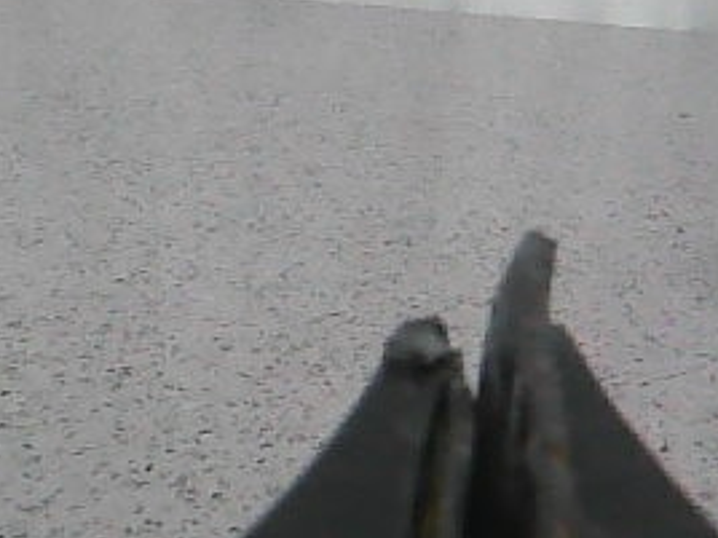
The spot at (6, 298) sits 402 millimeters from the camera.
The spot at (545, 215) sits 479 millimeters from the camera.
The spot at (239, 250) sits 441 millimeters from the camera.
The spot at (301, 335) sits 385 millimeters from the camera.
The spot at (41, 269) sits 422 millimeters from the camera.
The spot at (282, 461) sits 323 millimeters from the camera.
